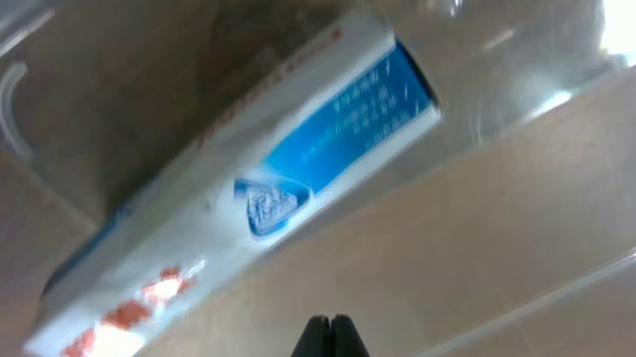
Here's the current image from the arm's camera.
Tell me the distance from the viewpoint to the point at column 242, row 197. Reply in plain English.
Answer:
The point at column 242, row 197 sits about 9.8 centimetres away.
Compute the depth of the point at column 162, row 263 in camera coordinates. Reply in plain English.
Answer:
Maybe 10.5 centimetres.
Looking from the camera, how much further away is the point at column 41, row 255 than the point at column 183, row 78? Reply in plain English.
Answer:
Estimated 2.7 centimetres.
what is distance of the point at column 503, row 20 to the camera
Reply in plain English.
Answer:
About 13.2 centimetres from the camera.
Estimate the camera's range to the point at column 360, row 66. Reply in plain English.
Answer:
About 8.7 centimetres from the camera.
